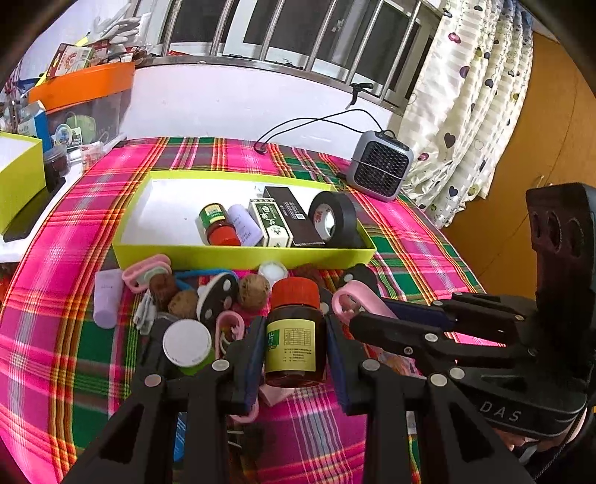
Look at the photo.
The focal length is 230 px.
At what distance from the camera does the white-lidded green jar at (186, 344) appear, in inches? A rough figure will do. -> 5 inches
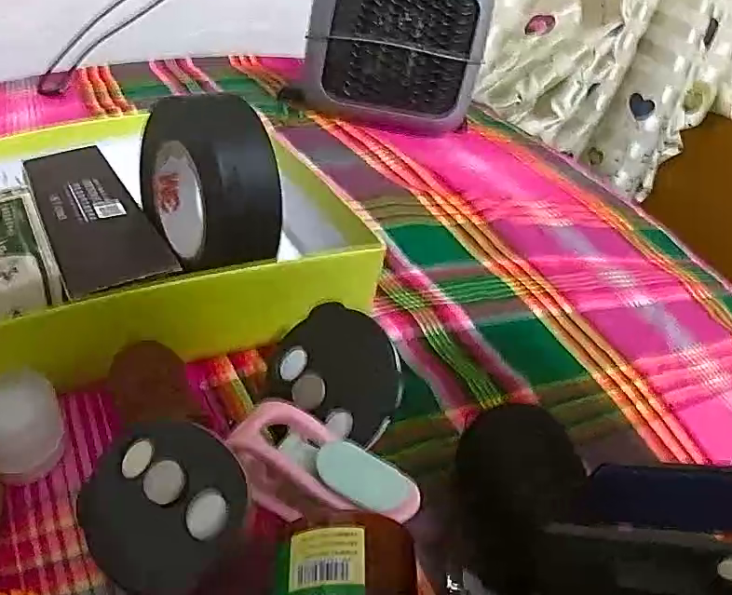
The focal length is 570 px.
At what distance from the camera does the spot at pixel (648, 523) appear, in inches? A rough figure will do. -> 5 inches
